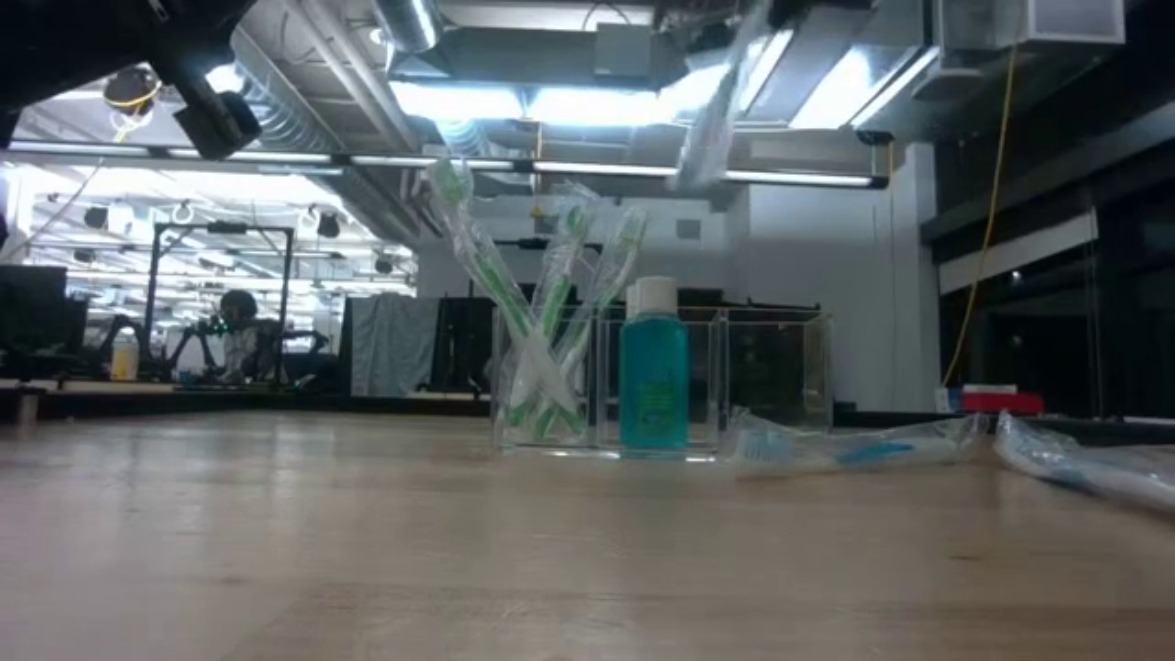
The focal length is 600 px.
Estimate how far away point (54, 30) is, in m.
0.33
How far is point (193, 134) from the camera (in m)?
0.36
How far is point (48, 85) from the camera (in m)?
0.36
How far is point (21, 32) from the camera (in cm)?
33.1
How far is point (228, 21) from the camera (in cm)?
36.3
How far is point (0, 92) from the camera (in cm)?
35.4
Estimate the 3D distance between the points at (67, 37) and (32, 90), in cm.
5.3
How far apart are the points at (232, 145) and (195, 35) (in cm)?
6.3
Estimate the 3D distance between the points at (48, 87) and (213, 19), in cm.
11.9
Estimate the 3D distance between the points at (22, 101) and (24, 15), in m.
0.06
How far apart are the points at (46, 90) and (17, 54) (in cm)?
2.9
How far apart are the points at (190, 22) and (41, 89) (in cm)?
11.2
